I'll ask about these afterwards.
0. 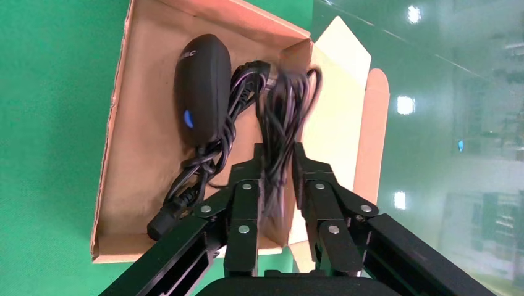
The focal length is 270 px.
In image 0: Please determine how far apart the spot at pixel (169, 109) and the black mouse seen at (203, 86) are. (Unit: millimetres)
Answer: 51
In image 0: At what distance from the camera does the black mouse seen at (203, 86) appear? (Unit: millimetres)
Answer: 237
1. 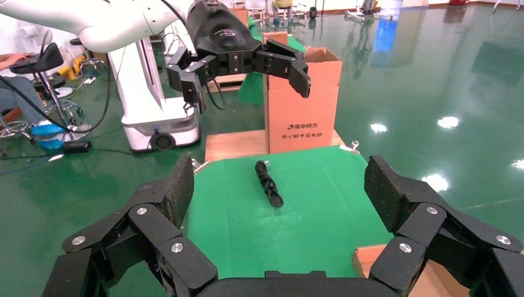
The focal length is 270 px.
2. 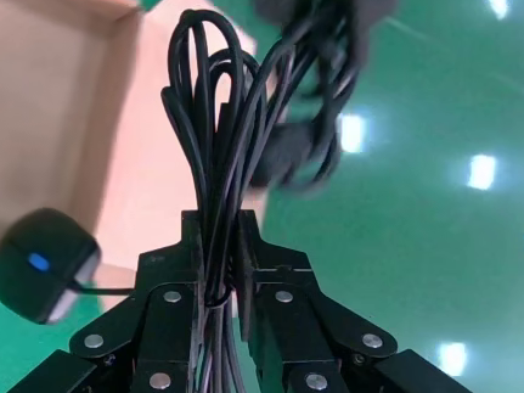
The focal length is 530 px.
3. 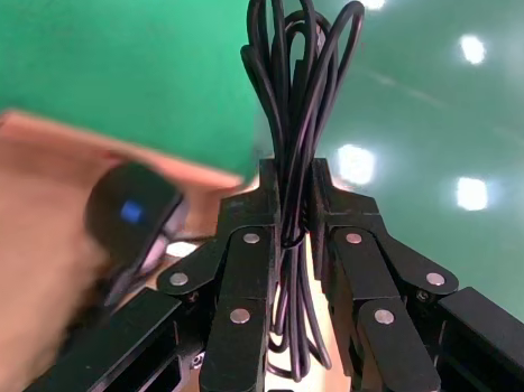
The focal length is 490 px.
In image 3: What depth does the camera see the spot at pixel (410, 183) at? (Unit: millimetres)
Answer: 598
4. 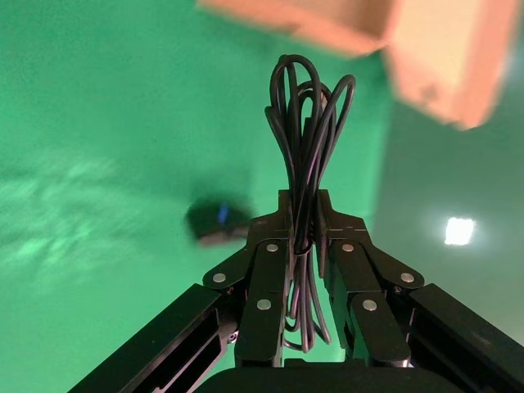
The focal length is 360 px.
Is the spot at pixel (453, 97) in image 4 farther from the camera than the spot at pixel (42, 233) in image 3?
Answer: yes
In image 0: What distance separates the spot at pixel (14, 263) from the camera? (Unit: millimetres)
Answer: 210
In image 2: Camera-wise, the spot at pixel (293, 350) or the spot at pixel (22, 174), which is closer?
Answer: spot at pixel (293, 350)
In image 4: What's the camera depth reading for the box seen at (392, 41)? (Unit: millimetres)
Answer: 378
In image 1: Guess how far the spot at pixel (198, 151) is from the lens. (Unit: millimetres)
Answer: 2292
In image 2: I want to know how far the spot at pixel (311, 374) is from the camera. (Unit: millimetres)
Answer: 92
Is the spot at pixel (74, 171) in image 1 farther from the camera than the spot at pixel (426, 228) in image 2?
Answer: yes
